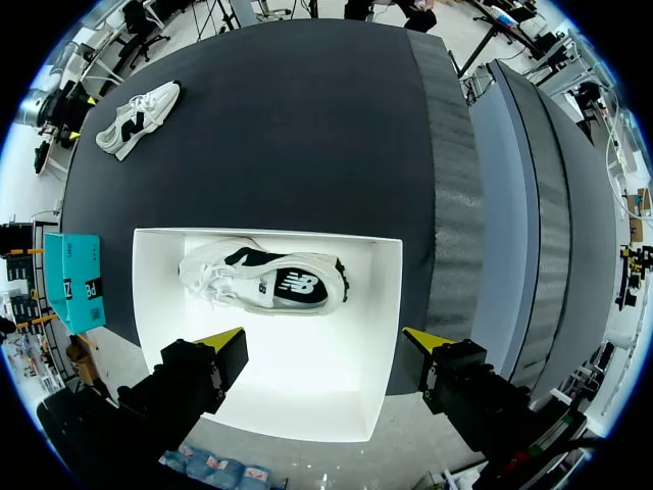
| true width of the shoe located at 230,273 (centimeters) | 8.9 |
